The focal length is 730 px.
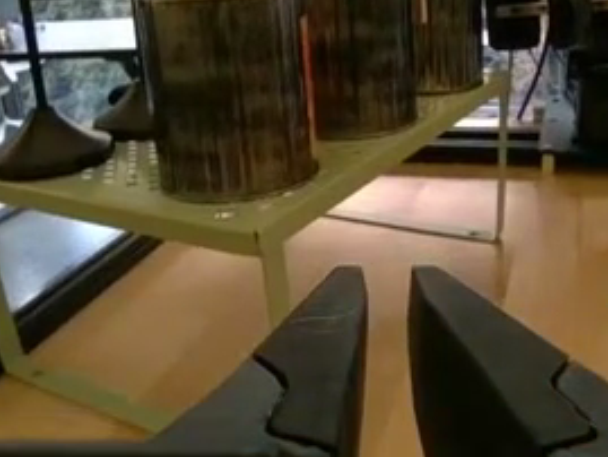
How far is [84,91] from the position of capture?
11.991 ft

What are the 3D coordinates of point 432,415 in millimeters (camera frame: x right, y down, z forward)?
(15, 22, 89)

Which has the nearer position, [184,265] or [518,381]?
[518,381]

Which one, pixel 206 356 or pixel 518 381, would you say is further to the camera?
pixel 206 356

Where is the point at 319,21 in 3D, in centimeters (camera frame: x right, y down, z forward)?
(0.8, -10.8, 37.5)

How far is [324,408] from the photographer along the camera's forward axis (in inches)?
2.57

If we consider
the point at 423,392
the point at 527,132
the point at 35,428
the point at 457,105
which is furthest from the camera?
the point at 527,132

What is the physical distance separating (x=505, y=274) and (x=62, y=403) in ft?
1.009

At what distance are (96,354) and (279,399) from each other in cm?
43.4

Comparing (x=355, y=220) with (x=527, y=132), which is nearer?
(x=355, y=220)

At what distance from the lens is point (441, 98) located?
0.467m

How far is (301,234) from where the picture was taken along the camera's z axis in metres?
0.626

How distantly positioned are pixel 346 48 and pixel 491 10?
0.763ft

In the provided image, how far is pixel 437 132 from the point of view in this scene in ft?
1.398

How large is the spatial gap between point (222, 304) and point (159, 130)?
22.0 cm

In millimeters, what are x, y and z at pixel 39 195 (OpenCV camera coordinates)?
(-129, -16, 359)

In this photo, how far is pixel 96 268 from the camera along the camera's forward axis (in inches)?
21.78

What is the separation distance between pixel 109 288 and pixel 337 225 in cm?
19.9

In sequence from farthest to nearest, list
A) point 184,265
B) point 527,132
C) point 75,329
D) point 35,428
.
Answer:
point 527,132
point 184,265
point 75,329
point 35,428

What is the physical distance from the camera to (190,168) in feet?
1.047

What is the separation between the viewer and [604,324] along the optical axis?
17.98 inches

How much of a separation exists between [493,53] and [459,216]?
14.1 centimetres

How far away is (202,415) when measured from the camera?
0.064m
